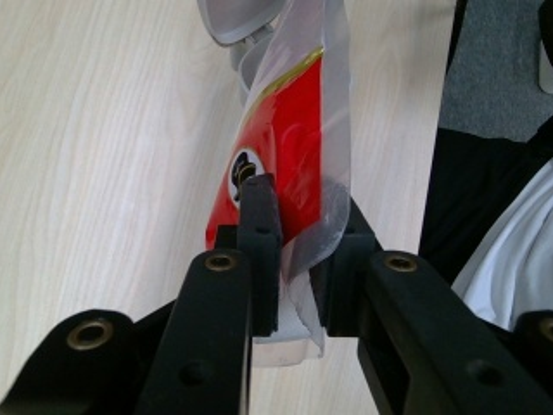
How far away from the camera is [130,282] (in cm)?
34.5

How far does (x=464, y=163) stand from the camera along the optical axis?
45.3 cm

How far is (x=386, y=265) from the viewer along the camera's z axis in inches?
3.07

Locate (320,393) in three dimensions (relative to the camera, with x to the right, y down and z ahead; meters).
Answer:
(0.039, 0.165, 0.334)

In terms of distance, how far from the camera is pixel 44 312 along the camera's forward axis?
33.7 cm

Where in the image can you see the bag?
(292, 165)

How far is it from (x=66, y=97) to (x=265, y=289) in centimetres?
38.1

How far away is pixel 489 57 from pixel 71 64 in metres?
1.14

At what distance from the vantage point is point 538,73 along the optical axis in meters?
1.10

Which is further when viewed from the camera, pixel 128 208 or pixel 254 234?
pixel 128 208

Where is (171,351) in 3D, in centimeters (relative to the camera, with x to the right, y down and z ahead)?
(-1.6, 2.1, 5.5)

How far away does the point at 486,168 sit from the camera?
1.468 ft

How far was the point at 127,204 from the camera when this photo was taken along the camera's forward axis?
358 millimetres

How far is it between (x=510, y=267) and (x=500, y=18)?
1.06m

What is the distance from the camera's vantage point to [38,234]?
1.147 ft

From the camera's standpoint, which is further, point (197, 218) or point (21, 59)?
point (21, 59)

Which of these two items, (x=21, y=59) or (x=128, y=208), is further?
(x=21, y=59)

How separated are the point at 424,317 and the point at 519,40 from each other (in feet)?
4.46
